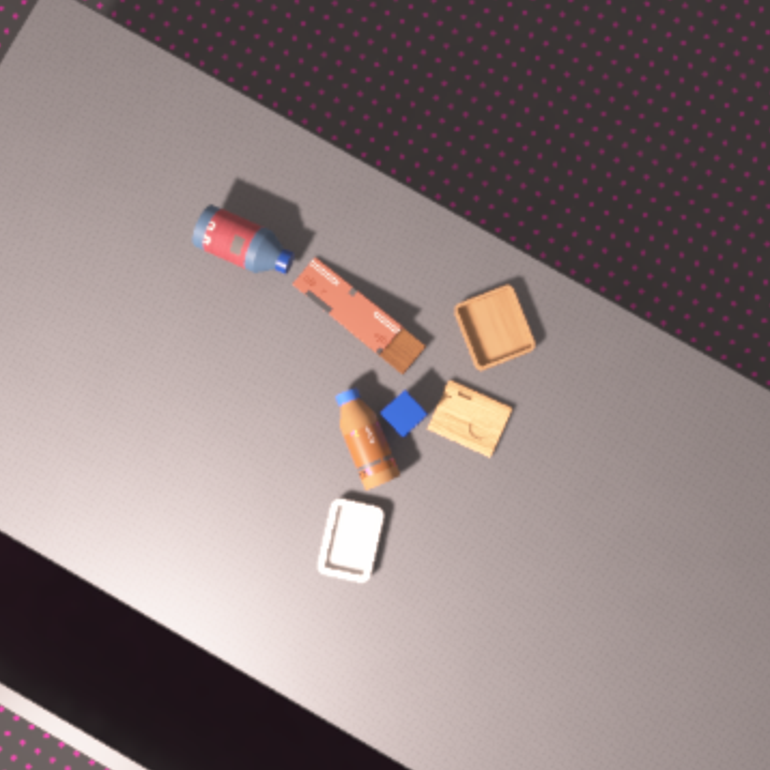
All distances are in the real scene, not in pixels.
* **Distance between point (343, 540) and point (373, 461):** 121 mm
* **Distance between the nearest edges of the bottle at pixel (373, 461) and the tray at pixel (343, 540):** 19 mm
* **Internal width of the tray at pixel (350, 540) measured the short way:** 54 mm
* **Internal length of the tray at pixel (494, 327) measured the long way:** 84 mm
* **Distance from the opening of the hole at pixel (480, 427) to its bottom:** 3 mm
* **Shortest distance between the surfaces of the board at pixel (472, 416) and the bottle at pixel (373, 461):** 56 mm
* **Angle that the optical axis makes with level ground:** 84 degrees
